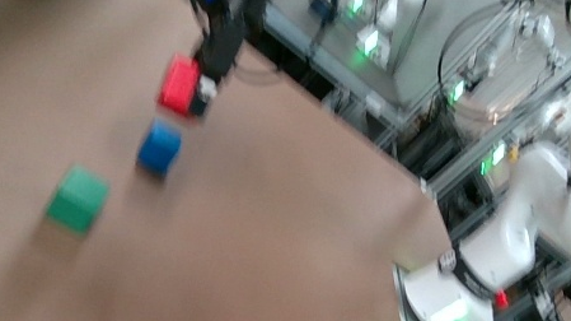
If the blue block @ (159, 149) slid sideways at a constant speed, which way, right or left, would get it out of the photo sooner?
Left.
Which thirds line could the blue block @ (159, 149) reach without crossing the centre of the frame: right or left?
Left.
